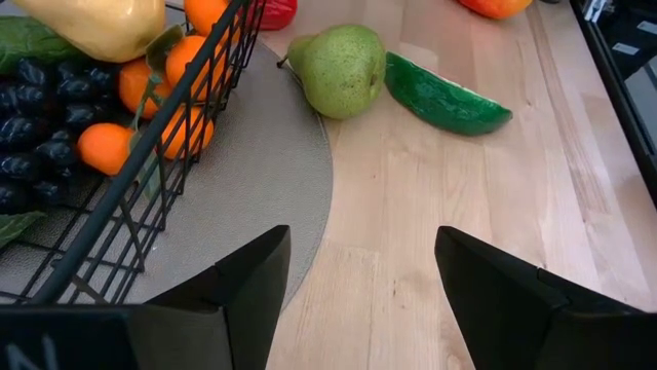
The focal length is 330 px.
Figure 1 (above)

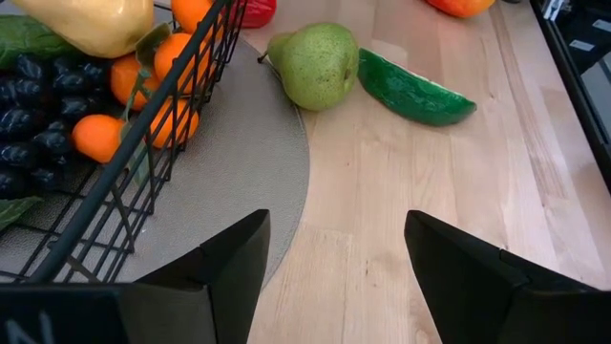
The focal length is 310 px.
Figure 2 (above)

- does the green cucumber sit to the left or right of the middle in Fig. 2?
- right
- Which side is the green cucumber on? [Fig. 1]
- right
